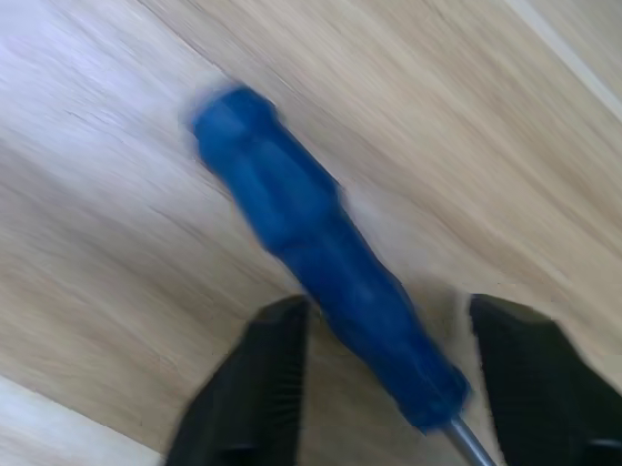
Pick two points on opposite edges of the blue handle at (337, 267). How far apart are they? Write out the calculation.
Physical span ~ 8.2 cm
Endpoints: (218, 99), (447, 421)
Apparent span = sqrt((447 - 218)**2 + (421 - 99)**2) = 395 px
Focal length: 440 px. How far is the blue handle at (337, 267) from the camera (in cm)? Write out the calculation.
Distance = focal length * physical span / apparent span = 440 * 8.2 / 395 = 9.1 cm
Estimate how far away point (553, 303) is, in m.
0.129
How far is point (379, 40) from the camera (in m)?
0.109
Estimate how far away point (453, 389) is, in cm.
9.7
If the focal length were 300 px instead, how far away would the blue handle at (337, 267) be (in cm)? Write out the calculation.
Distance = focal length * physical span / apparent span = 300 * 8.2 / 395 = 6.2 cm
